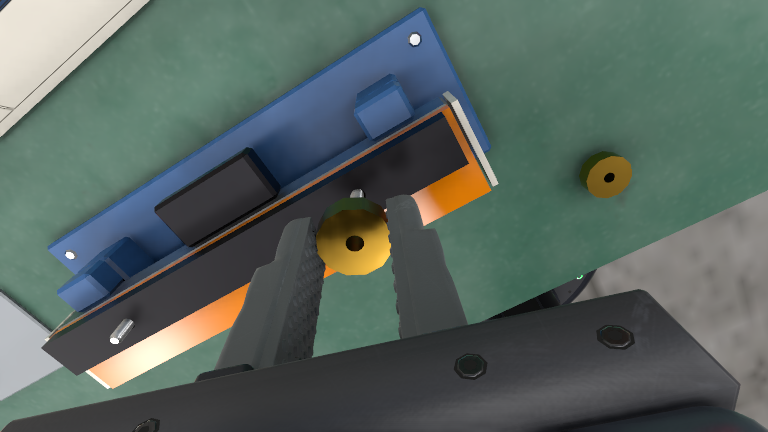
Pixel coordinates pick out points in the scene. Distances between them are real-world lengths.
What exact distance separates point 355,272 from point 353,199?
27mm

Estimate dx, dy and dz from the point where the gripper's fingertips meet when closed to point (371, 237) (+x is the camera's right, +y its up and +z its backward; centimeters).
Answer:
(0.7, -0.2, 1.0)

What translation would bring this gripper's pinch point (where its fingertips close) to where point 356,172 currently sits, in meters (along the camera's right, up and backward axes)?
(-0.001, 0.024, -0.025)

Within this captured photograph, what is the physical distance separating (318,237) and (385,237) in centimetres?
2.4

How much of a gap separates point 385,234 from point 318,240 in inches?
0.94

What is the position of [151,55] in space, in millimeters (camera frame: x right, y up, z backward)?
(-129, 89, -227)

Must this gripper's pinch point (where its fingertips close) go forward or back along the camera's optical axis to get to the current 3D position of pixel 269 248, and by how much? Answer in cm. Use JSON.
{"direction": "forward", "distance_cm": 4.0}

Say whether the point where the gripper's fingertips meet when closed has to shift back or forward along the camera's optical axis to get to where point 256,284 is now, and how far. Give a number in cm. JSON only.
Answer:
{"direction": "back", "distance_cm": 3.9}

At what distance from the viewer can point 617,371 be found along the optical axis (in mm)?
53

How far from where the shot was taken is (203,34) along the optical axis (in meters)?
0.223

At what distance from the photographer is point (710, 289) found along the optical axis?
1.384 metres

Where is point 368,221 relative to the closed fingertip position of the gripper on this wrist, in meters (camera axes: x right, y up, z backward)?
(0.006, 0.003, 0.013)

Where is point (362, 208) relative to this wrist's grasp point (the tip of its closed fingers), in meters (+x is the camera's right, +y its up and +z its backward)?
(0.004, 0.008, 0.014)

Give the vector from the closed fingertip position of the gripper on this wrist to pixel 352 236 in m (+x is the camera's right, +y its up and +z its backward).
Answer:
(-0.001, -0.003, -0.002)

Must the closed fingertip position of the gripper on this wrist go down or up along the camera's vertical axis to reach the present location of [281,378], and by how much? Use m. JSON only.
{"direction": "down", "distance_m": 0.021}

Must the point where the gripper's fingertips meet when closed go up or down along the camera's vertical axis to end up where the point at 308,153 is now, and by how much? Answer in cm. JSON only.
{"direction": "up", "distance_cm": 4.2}

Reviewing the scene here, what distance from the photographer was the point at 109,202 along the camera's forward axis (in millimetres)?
264

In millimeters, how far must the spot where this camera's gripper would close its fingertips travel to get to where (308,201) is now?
40

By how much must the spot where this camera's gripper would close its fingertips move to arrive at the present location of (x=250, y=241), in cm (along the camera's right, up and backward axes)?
(-5.2, -0.7, -3.8)

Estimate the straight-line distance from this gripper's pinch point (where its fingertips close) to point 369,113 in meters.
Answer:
0.063
